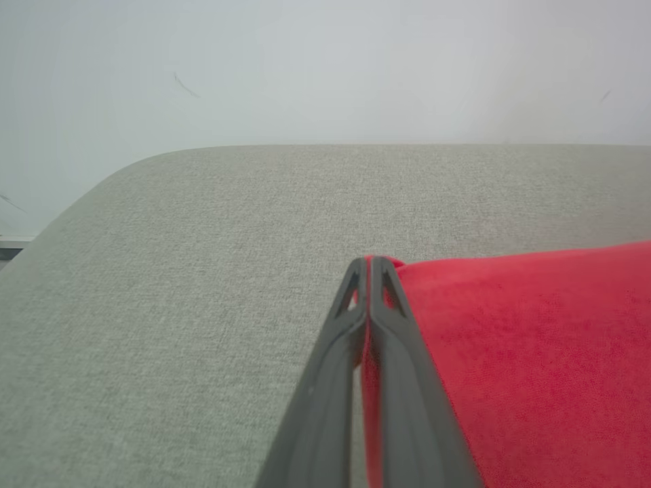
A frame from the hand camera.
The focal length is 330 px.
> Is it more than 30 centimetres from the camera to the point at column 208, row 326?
no
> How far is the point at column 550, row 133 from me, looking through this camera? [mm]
452 millimetres
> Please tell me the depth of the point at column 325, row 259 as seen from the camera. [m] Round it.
0.21 metres
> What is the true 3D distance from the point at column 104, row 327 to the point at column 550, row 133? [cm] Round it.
57 centimetres
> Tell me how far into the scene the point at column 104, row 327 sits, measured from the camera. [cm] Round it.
19 centimetres
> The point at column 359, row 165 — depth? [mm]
306 millimetres
